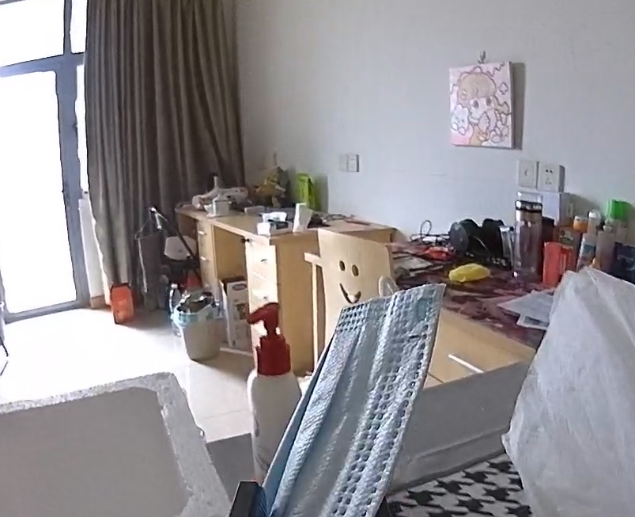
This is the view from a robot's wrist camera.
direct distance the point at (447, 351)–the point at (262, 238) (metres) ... 1.07
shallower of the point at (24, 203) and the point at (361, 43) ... point at (361, 43)
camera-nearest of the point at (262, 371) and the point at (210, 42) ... point at (262, 371)
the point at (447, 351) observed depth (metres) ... 1.03
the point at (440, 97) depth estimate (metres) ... 1.76
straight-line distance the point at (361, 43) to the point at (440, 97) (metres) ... 0.63
